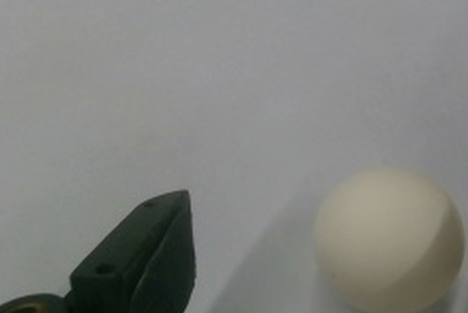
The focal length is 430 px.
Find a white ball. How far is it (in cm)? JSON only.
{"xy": [390, 229], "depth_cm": 10.0}
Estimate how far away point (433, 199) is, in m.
0.10
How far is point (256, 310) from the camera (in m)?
0.12
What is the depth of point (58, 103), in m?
0.17
